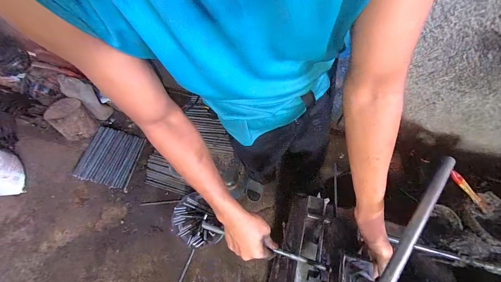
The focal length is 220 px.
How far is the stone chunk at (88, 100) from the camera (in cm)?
141.2
